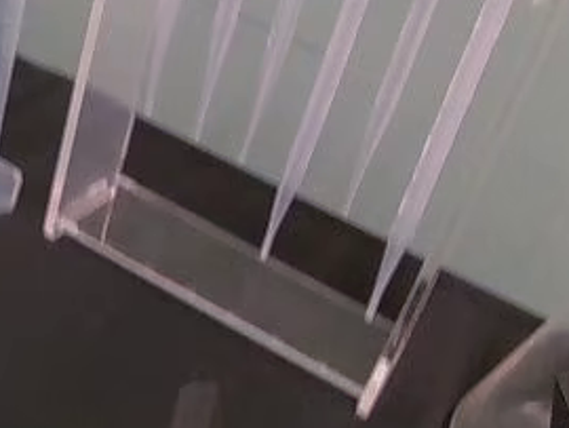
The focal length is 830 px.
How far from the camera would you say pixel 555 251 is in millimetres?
674

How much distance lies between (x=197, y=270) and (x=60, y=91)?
15.6 cm

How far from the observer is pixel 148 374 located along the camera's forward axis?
0.317 m

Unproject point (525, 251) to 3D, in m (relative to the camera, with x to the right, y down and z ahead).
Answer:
(0.200, 0.031, 0.685)

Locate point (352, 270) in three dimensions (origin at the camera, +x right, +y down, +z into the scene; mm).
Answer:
(33, 26, 398)

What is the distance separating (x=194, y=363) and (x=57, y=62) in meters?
0.552

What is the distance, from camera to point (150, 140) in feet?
1.444

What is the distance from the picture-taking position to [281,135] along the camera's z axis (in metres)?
0.693

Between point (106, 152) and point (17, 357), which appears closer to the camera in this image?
point (17, 357)

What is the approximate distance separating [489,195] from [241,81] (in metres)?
0.227

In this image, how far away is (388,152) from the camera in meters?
0.662

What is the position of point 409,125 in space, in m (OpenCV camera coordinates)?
(0.099, -0.070, 0.646)

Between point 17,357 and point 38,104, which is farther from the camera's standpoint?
point 38,104

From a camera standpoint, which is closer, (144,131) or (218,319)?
(218,319)

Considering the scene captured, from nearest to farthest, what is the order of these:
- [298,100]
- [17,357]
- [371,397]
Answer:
[17,357], [371,397], [298,100]

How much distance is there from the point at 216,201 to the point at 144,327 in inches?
3.71

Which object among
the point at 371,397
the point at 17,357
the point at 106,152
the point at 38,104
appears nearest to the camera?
the point at 17,357

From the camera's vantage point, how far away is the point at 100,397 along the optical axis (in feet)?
0.991

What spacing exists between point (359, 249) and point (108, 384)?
0.500 ft

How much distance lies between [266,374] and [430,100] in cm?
35.2

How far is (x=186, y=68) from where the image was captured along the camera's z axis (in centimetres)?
74.3

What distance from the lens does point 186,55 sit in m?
0.740

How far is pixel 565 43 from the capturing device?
600mm
